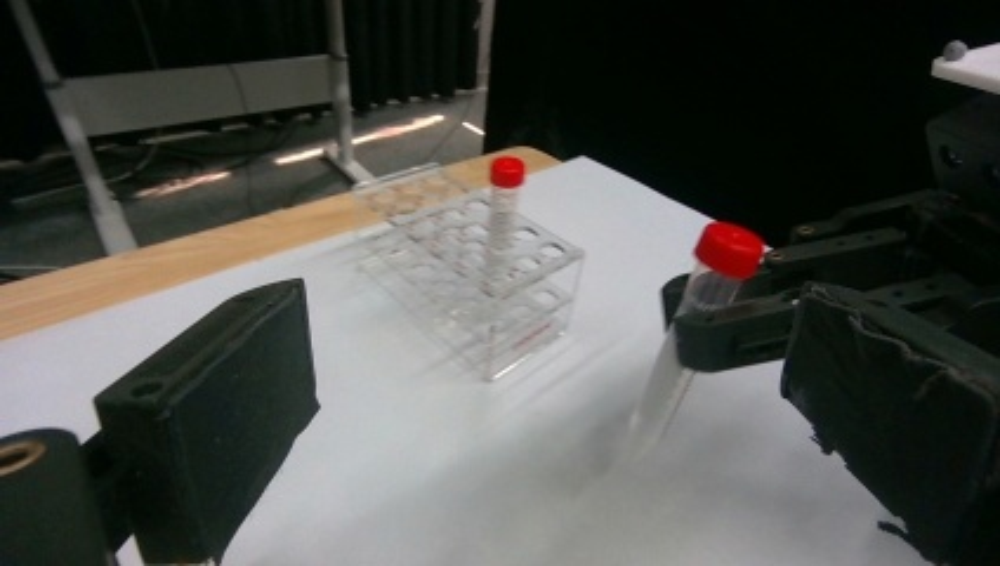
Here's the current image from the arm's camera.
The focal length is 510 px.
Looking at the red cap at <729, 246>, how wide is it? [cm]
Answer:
Approximately 2.0 cm.
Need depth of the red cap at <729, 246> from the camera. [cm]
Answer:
About 16.7 cm.
